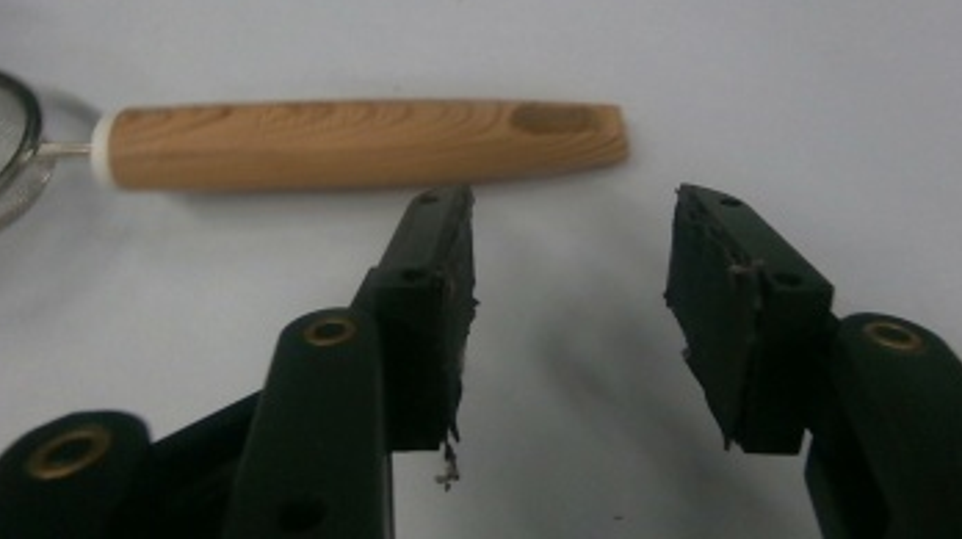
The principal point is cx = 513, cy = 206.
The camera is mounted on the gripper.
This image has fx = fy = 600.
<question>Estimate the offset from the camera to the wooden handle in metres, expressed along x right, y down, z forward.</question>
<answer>(-0.019, -0.015, 0.139)</answer>
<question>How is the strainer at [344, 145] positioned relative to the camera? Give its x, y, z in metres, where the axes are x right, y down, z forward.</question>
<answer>(-0.039, -0.014, 0.137)</answer>
